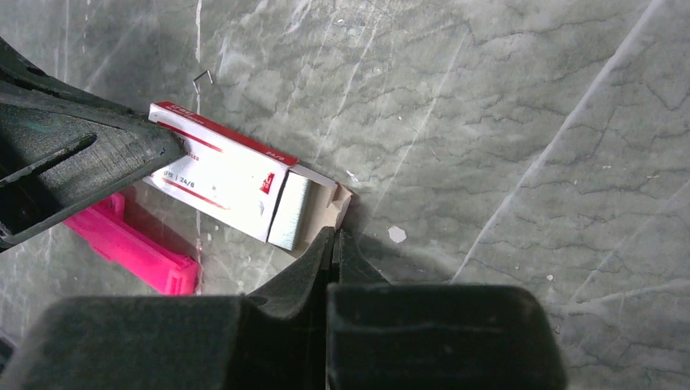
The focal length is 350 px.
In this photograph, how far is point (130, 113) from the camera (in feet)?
0.497

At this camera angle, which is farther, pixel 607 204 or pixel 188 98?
pixel 188 98

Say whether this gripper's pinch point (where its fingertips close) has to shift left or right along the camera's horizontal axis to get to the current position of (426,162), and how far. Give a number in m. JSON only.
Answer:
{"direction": "right", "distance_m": 0.034}

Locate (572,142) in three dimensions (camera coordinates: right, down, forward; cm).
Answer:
(6.9, -1.6, 10.9)

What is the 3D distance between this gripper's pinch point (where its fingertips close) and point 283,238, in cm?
2.4

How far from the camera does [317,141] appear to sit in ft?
0.501

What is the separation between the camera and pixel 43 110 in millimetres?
139

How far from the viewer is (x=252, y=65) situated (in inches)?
6.43

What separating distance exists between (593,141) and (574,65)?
24 millimetres

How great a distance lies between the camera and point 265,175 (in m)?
0.148

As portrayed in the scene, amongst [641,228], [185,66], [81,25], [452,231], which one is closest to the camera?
[641,228]

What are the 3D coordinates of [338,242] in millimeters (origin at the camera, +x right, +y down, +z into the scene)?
(-5, 18, 127)

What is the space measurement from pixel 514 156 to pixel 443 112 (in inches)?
1.12

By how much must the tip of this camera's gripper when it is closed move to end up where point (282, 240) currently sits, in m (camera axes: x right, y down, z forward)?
(-0.024, 0.002, 0.006)

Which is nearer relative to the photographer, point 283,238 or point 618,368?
point 618,368

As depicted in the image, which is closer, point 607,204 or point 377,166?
point 607,204

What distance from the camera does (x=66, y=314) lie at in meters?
0.033

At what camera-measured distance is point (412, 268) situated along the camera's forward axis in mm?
141

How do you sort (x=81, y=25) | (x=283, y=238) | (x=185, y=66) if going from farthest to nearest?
(x=81, y=25), (x=185, y=66), (x=283, y=238)

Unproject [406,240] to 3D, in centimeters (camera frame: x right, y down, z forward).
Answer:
(2.2, 1.9, 14.0)

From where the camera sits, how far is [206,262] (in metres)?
0.201

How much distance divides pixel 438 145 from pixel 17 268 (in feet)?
1.393

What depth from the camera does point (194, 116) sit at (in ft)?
0.511

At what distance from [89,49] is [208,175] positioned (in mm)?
152

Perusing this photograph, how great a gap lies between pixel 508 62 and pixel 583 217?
0.179 ft

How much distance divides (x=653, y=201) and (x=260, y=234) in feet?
0.463

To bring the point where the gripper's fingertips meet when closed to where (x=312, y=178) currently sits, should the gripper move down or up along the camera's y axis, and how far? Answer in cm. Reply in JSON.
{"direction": "up", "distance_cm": 2.5}
